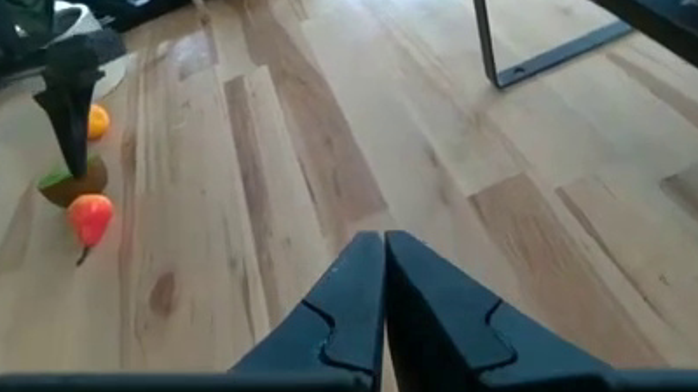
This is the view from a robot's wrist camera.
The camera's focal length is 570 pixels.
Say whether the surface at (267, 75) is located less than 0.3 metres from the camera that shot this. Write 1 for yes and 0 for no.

0

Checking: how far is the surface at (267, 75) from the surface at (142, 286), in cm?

about 22.3 centimetres

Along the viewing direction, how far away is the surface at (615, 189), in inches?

about 12.2 inches

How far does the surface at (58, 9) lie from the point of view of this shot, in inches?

about 22.1 inches

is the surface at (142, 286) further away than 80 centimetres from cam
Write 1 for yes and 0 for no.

0

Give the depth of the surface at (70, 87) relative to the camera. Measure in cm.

about 36.3 centimetres

